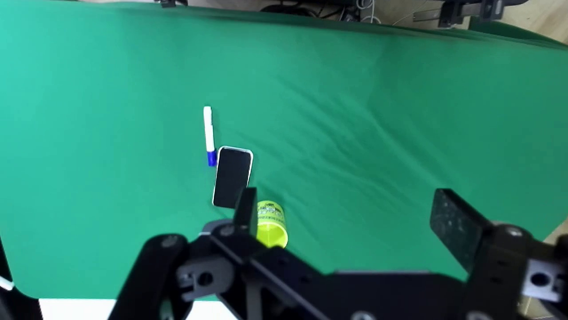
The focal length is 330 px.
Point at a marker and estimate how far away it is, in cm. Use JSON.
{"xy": [210, 142], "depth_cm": 69.4}
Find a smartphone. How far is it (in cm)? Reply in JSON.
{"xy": [235, 157], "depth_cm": 71.3}
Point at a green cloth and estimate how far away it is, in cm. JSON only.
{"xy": [379, 114], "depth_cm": 70.7}
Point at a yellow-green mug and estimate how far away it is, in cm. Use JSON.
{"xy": [271, 232], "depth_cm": 75.0}
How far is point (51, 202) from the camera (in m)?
0.72
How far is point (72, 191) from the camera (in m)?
0.72
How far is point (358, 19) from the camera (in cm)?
132.5
